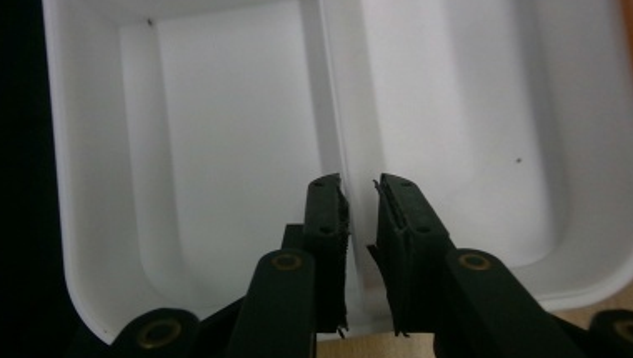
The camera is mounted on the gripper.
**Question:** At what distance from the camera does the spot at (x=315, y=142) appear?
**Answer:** ~0.109 metres

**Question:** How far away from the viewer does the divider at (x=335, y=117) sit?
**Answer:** ~0.105 metres

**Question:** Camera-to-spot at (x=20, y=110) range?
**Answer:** ~0.146 metres

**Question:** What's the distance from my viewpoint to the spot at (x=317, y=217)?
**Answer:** ~0.080 metres

